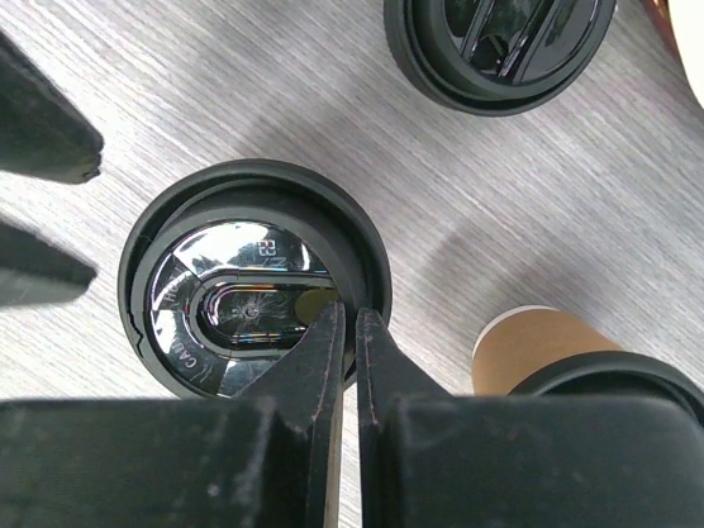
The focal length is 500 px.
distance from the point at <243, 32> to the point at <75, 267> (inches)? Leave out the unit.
6.7
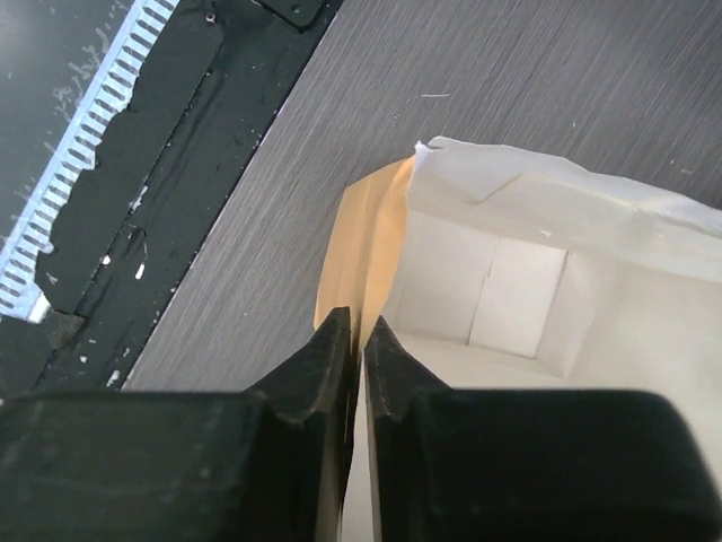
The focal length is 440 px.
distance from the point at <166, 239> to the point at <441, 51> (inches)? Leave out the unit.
10.7
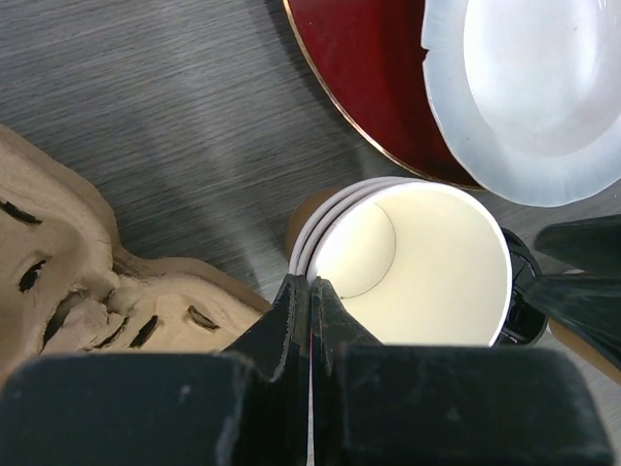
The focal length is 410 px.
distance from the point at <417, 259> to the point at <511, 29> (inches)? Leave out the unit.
6.6
